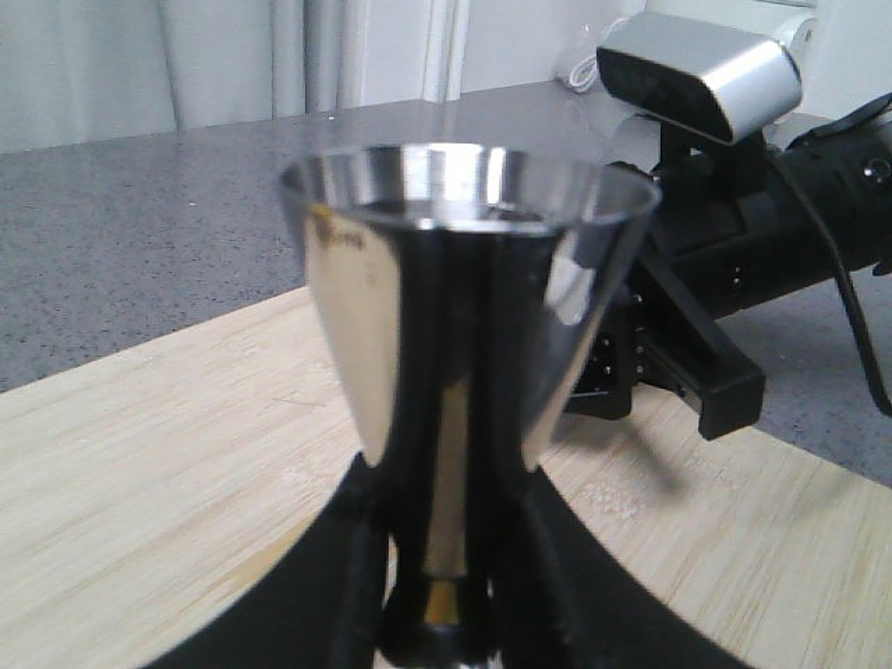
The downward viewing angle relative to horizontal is 29 deg.
